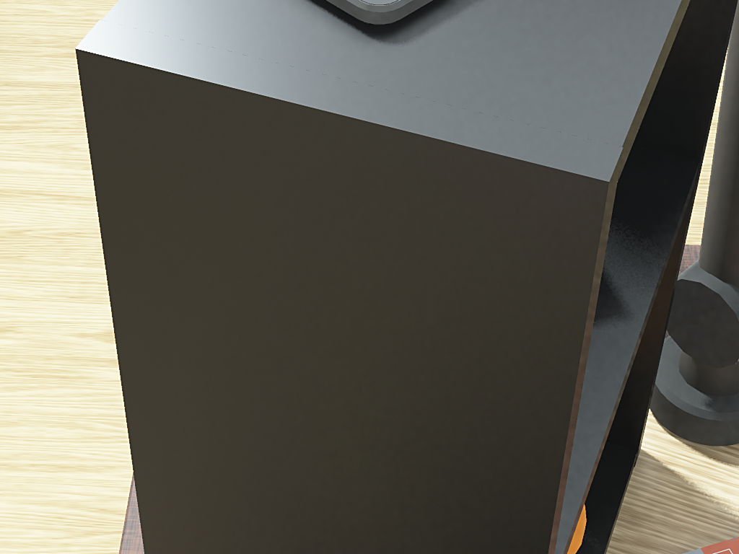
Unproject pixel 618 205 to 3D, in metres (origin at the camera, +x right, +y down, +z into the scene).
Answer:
(0.136, -0.039, 0.872)

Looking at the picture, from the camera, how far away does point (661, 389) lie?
43.41 inches

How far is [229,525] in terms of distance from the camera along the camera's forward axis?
2.284 ft

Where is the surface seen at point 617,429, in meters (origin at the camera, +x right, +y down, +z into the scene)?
(0.167, 0.103, 1.075)

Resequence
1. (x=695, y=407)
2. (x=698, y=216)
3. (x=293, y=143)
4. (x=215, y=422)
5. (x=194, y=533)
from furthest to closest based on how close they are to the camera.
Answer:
(x=698, y=216), (x=695, y=407), (x=194, y=533), (x=215, y=422), (x=293, y=143)

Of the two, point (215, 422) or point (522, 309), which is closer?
point (522, 309)

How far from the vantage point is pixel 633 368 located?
103.1 centimetres

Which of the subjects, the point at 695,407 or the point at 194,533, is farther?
the point at 695,407

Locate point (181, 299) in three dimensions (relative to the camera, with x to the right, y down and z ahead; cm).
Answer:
(-7.1, 0.9, 60.4)

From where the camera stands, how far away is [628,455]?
1078 mm

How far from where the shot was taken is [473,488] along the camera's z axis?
2.026 feet

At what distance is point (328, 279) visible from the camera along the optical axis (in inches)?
22.34

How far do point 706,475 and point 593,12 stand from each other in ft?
1.969

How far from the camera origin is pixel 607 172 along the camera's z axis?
495 mm

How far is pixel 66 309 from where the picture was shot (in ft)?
7.857

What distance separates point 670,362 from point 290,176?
631 mm

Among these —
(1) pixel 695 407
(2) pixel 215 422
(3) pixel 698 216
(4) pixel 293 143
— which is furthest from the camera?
(3) pixel 698 216

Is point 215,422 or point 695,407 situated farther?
point 695,407

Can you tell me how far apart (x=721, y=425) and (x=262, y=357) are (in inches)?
22.03

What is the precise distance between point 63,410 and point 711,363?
1.373 metres

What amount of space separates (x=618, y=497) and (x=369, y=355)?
50.8 centimetres

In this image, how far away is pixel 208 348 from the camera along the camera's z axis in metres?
0.618

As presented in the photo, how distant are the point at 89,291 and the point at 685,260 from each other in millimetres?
1359
